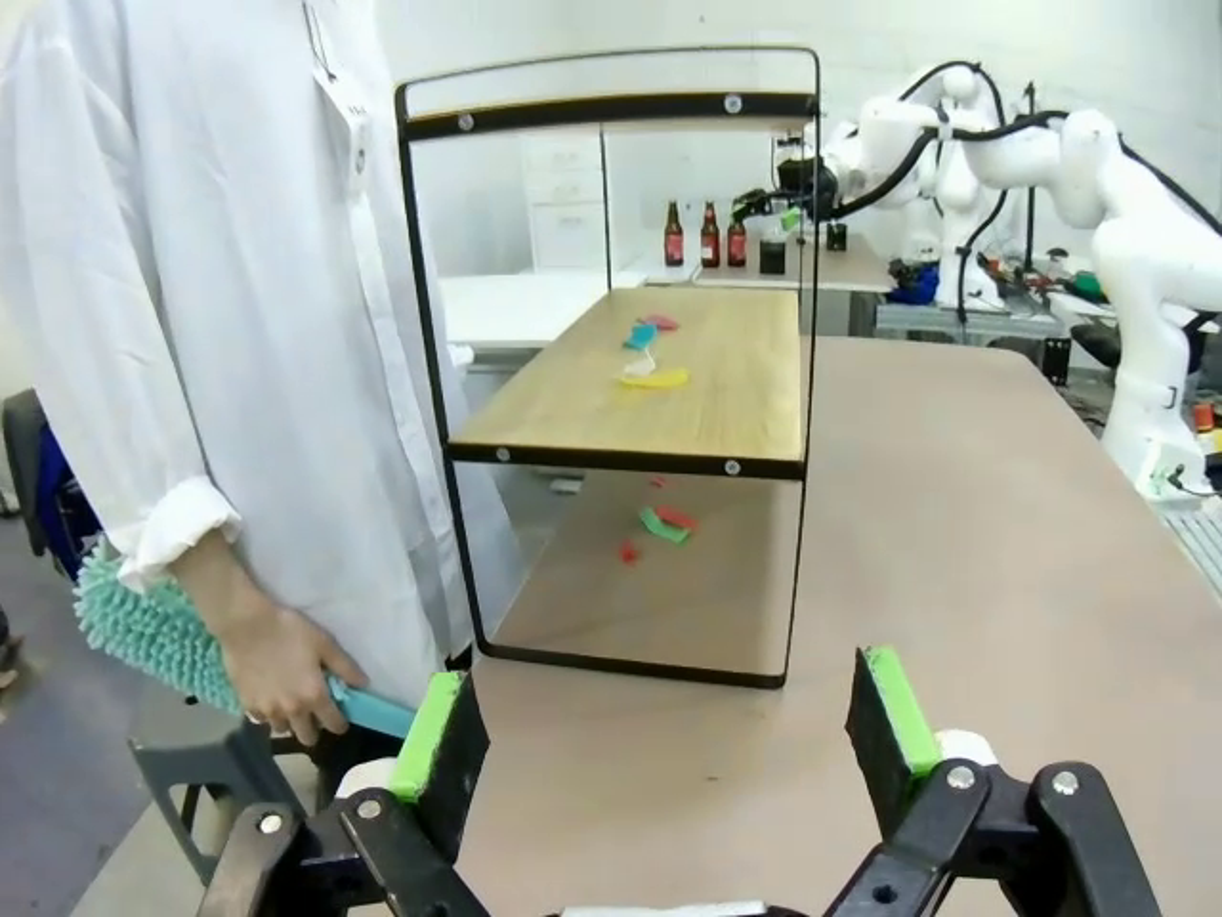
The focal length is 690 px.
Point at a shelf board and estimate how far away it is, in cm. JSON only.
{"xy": [566, 411], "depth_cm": 41.1}
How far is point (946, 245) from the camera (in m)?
1.861
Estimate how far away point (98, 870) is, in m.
0.972
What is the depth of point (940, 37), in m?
2.798
